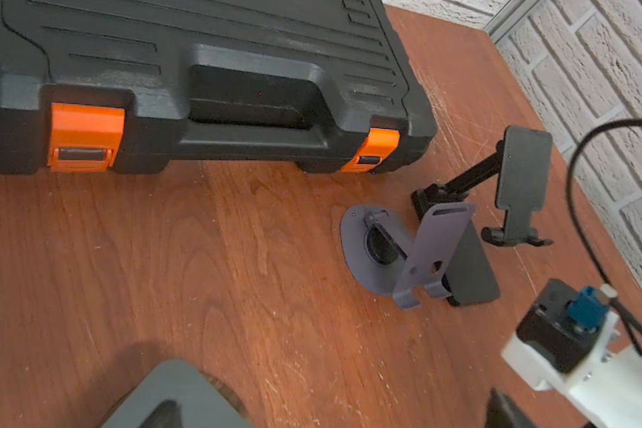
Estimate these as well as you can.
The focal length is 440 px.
Input: What is the separation between the fingertips and the opened black stand near 523,172 in mm? Number only.
Output: 335
Input: Could you work out how far sideways the hand has to go to line up with the opened grey stand near 434,258 in mm? Number only. Count right as positive.
Output: 78
Input: I'd like the distance from the camera to the opened grey stand near 434,258. Use mm. Number only.
Output: 357
